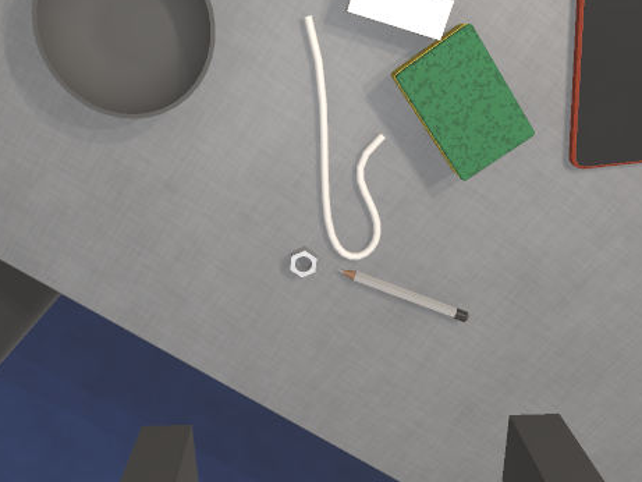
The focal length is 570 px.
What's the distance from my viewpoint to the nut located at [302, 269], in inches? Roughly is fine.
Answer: 17 inches
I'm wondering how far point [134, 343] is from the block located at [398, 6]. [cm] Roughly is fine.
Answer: 75 centimeters
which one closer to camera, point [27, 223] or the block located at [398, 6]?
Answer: the block located at [398, 6]
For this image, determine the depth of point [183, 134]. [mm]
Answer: 402 millimeters
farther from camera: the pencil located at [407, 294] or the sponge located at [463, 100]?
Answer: the pencil
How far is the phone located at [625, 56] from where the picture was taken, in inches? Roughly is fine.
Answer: 15 inches
